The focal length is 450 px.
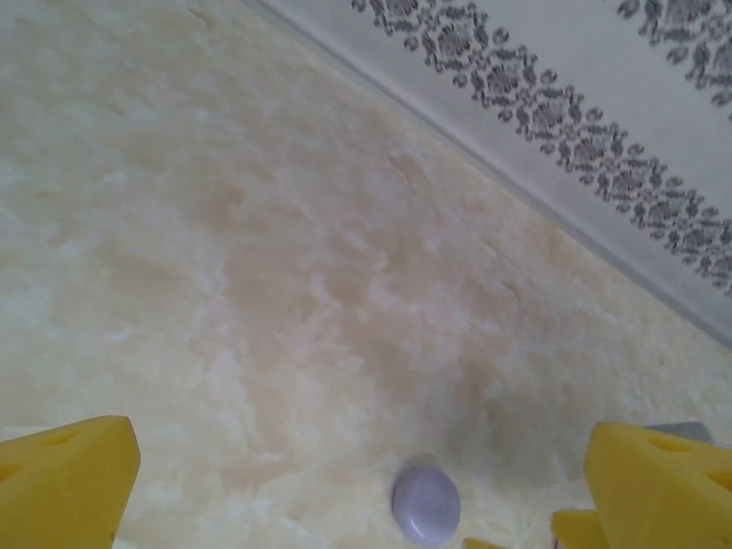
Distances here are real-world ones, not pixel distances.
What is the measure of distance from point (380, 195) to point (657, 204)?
31.9cm

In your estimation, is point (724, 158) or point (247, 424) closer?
point (247, 424)

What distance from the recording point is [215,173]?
1.090ft

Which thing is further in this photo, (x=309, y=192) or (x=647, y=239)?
(x=647, y=239)

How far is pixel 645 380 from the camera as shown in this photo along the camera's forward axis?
485mm

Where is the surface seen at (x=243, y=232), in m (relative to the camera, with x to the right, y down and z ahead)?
(-0.083, -0.033, 0.326)

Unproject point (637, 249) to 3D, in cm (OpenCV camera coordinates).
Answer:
(34.2, -3.5, 54.6)

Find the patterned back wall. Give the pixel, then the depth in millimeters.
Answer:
[549, 126], 452 millimeters

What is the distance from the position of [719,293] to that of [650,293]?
0.101m

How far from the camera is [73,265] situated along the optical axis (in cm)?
26.8

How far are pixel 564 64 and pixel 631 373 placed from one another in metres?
0.322

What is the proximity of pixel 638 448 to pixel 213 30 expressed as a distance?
0.420m

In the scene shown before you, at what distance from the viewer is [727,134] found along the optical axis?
405 millimetres

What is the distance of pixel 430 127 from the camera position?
1.533 feet

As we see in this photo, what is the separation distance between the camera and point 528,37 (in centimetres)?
38.9

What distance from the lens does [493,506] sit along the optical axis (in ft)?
1.130

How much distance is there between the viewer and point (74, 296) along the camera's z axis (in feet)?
0.861

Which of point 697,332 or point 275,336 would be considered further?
point 697,332
